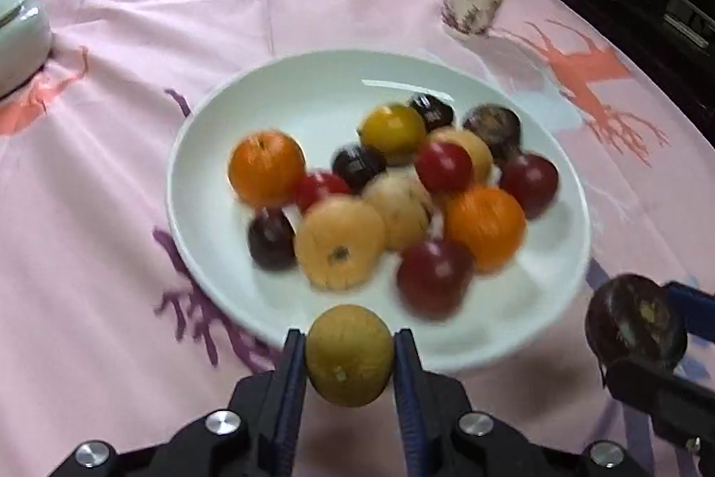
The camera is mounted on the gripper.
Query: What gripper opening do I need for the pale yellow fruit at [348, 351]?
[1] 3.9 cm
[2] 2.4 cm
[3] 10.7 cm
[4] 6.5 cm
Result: 2
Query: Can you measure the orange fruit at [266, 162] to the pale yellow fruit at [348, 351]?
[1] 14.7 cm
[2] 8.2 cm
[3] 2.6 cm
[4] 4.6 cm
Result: 1
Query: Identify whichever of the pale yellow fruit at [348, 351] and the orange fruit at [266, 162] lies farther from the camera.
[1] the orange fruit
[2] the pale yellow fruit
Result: 1
